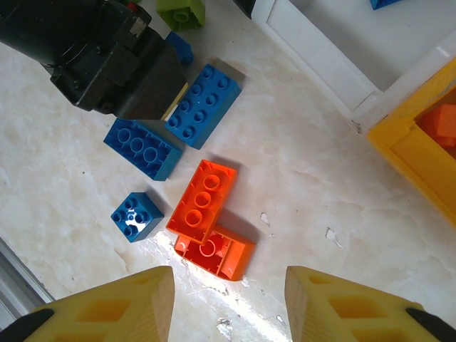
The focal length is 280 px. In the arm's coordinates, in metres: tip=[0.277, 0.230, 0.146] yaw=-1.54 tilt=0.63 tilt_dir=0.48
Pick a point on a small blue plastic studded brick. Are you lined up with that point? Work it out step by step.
Small blue plastic studded brick: pixel (137, 216)
Spot straight below the gripper: (280, 236)
Offset right in the image ≈ -0.118 m
Offset up in the image ≈ 0.016 m
Image right, in the arm's axes = (cos(yaw), sin(yaw)) = (cos(-1.54), sin(-1.54)) = (0.031, -1.000)
Image up, in the arm's axes = (-sin(yaw), cos(yaw)) = (1.000, 0.031)
Move = offset right · image right + offset up · image up = -0.118 · (0.031, -1.000) + 0.016 · (1.000, 0.031) = (0.012, 0.118) m
Goal = tip + move = (0.277, 0.230) + (0.012, 0.118) = (0.289, 0.348) m
Distance to move = √(0.012² + 0.118²) = 0.119 m
Lined up (within 0.02 m)? 0.119 ≥ 0.02, so no
